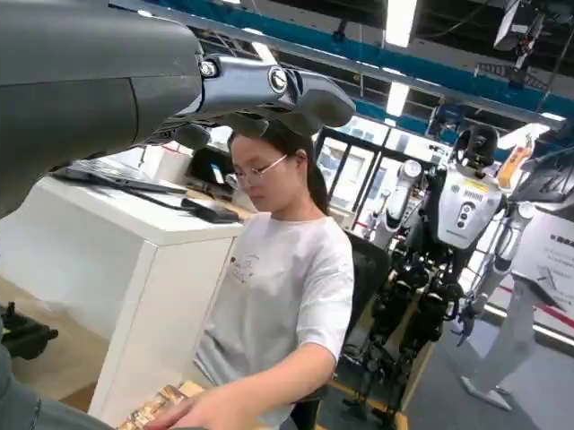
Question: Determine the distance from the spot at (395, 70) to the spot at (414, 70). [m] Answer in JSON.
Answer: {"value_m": 0.15}

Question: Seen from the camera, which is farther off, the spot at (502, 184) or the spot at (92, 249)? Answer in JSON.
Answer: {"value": "spot at (502, 184)"}

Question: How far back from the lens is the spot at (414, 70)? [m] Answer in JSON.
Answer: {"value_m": 3.23}

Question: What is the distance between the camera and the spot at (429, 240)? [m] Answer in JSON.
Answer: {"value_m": 1.78}

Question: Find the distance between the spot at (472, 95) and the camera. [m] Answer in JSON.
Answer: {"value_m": 3.16}

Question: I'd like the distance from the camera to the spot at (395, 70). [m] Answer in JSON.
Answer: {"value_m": 3.26}

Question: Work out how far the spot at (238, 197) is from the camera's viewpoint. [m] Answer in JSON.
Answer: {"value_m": 2.62}

